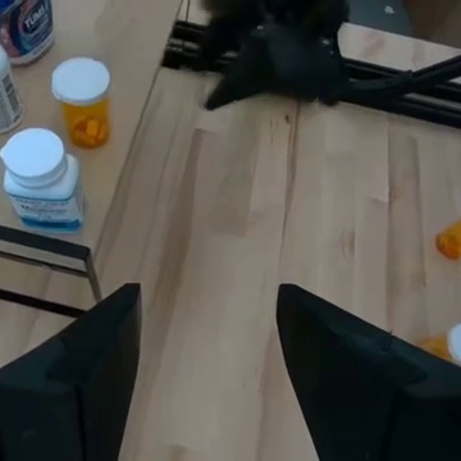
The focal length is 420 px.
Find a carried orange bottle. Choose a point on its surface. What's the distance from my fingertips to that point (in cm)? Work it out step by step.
Where the fingertips would meet: at (216, 307), depth ≈ 11.0 cm
Carried orange bottle: at (80, 74), depth ≈ 32.5 cm
Forward = object depth - fingertip depth = 32.5 - 11.0 = 21.5 cm
Right of the fingertips ≈ -8.7 cm
Down from the fingertips ≈ -14.5 cm
Straight-line distance = sqrt(forward^2 + right^2 + down^2) = sqrt(21.5^2 + (-8.7)^2 + (-14.5)^2) = 27.4 cm
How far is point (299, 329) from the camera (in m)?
0.092
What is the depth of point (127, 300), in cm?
9.2
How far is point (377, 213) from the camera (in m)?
0.551
